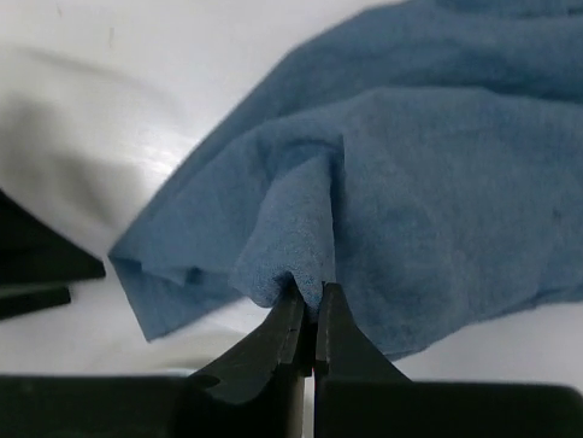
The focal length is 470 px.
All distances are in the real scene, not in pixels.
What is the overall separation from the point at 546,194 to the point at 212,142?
0.755 feet

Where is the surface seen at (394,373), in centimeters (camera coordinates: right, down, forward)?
(1.7, 2.5, 7.5)

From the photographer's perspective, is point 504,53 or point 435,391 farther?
point 504,53

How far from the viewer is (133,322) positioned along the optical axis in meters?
0.368

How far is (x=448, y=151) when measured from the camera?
0.290m

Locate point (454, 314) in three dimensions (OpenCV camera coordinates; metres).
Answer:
(0.095, 0.056, 0.267)

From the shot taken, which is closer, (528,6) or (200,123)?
(528,6)

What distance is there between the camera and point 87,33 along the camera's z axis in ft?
1.222

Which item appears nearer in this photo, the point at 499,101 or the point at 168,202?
the point at 499,101

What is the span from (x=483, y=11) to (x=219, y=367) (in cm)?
31.2

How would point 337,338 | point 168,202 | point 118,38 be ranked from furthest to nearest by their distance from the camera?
point 118,38 → point 168,202 → point 337,338

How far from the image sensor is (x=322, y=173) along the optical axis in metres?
0.227

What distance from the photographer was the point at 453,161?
29.0cm

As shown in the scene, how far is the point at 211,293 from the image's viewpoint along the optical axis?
34.4 centimetres

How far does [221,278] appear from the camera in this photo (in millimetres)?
337

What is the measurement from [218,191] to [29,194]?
0.170 m

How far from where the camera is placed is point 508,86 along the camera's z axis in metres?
0.304

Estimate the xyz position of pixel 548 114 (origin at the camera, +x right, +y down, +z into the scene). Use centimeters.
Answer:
(16.5, -6.7, 29.0)

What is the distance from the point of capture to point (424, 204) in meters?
0.273

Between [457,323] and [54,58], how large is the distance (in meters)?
0.349

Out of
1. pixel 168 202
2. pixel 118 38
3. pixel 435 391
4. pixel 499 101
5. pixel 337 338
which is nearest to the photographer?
pixel 435 391

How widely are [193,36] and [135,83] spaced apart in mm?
56

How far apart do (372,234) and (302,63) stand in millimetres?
144
